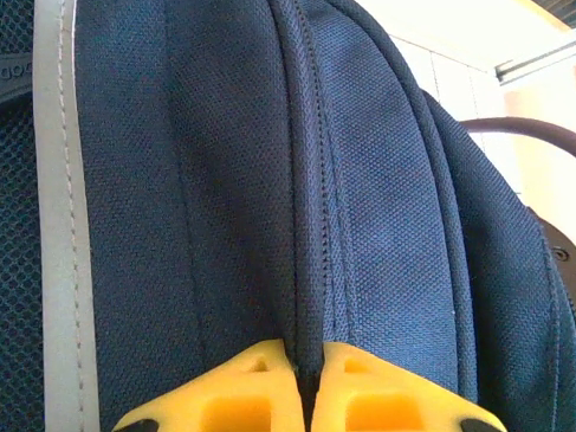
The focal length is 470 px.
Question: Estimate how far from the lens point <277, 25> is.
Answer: About 0.103 metres.

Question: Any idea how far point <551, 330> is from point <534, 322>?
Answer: approx 0.005 metres

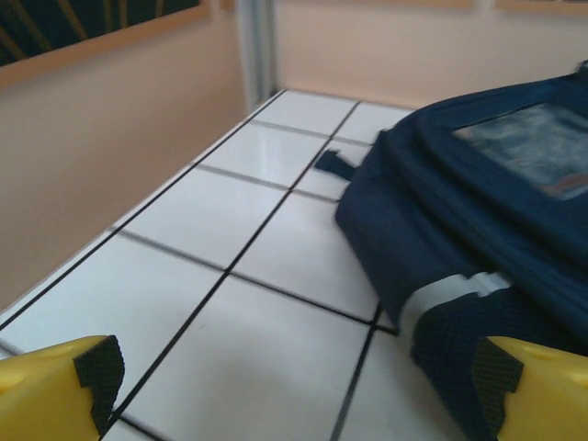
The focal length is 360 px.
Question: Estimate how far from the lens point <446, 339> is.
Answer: About 0.146 metres.

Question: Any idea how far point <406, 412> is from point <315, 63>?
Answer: approx 0.425 metres

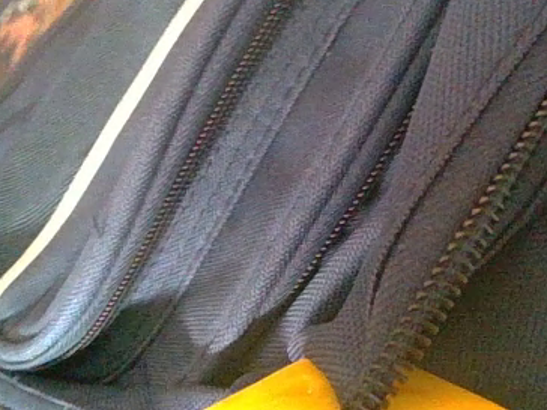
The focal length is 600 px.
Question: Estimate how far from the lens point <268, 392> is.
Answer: About 0.080 metres.

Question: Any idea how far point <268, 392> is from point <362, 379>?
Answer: approx 0.013 metres

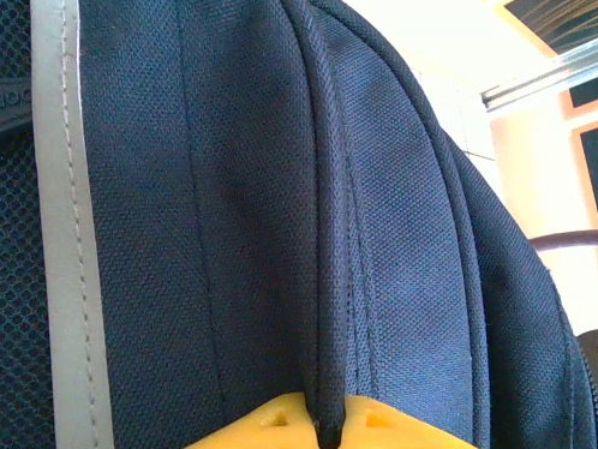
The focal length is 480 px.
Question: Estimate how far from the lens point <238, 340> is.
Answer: About 0.101 metres.

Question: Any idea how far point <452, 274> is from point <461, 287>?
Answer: approx 0.004 metres

